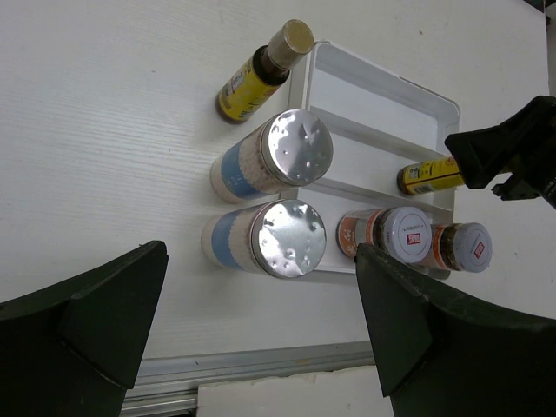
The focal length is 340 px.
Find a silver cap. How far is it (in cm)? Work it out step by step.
Pixel: (288, 234)
Edge pixels: (288, 200), (288, 277)
Apparent size = 277 - 200 = 77 px
Actual size ≈ 5.5 cm
Distance = focal length · actual size / apparent size = 340 · 5.5 / 77 = 24.3 cm
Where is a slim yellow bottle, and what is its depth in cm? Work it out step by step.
Pixel: (265, 71)
Edge pixels: (251, 57), (279, 85)
Apparent size = √((279 - 251)² + (85 - 57)²) = 40 px
Actual size ≈ 3.4 cm
Distance = focal length · actual size / apparent size = 340 · 3.4 / 40 = 28.9 cm
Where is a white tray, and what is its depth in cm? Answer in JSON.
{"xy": [388, 123], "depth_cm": 49.1}
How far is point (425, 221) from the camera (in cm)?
37.3
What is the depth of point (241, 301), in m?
0.379
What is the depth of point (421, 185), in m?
0.465
